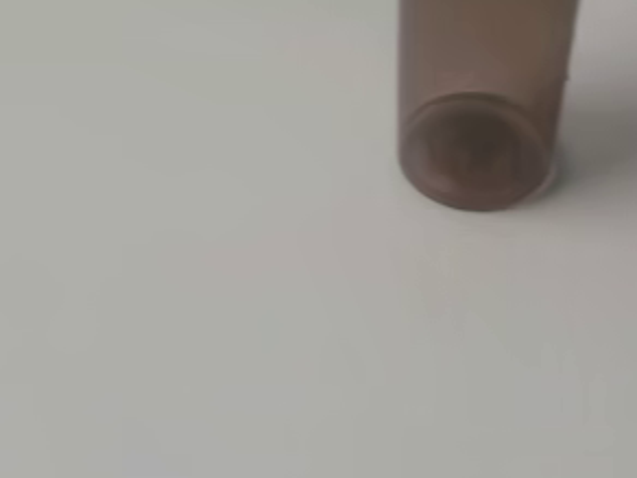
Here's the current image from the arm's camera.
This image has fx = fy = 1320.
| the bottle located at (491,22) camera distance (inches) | 16.1 |
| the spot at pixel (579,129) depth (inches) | 18.9 |
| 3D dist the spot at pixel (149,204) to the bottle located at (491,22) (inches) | 5.0 |
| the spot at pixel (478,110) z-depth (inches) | 16.8 |
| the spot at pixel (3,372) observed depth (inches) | 15.7 |
